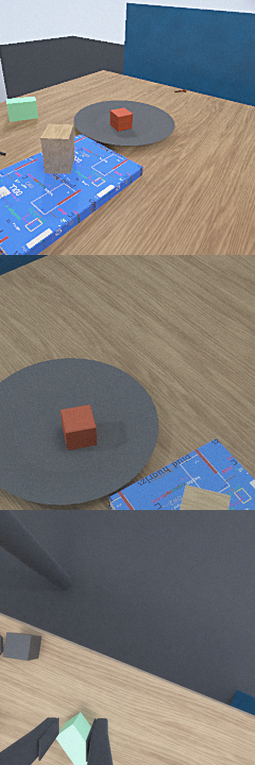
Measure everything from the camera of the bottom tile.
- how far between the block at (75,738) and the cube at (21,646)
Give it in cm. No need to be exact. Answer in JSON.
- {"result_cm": 15}
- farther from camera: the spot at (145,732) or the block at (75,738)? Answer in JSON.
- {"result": "spot at (145,732)"}
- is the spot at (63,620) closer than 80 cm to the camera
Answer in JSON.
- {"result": false}
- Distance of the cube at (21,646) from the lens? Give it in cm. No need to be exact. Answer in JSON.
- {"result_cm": 27}
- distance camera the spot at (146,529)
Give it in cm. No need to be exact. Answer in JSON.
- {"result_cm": 105}
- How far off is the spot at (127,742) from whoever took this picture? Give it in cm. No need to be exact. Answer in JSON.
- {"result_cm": 31}
